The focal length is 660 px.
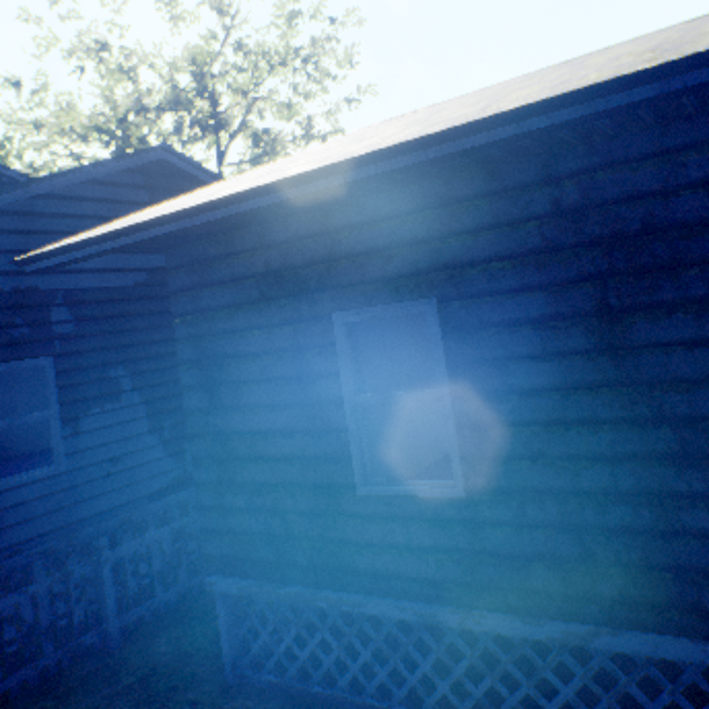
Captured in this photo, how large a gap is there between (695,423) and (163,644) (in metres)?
6.67

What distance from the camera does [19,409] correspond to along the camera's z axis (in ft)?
63.1

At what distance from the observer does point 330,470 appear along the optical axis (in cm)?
610

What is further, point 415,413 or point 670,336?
point 415,413

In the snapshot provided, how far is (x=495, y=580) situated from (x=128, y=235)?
4.01 metres

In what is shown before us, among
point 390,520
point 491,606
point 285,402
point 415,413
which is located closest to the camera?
point 491,606

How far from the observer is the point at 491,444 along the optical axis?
518 centimetres

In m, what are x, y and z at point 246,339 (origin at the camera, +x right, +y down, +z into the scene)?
(-1.05, -0.18, 6.48)

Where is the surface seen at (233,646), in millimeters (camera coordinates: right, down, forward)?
(-1232, 2942, 7189)

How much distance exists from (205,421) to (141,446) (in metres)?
4.10

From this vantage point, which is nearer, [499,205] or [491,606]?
[499,205]

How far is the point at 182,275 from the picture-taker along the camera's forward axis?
22.6 feet

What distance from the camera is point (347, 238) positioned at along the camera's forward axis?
5.67 metres

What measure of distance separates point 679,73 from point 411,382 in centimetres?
785

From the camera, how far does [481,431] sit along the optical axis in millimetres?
5209

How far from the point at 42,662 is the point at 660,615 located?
6447mm

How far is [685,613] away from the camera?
456 centimetres

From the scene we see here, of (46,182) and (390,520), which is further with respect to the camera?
(46,182)

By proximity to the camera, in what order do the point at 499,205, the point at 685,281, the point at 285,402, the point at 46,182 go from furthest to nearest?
the point at 46,182
the point at 285,402
the point at 499,205
the point at 685,281

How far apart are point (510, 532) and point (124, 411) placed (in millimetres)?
7011

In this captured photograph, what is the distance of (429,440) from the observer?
10.9 metres

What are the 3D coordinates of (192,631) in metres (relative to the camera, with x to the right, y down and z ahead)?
(-1.96, 3.32, 8.52)

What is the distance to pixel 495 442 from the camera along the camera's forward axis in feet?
16.9
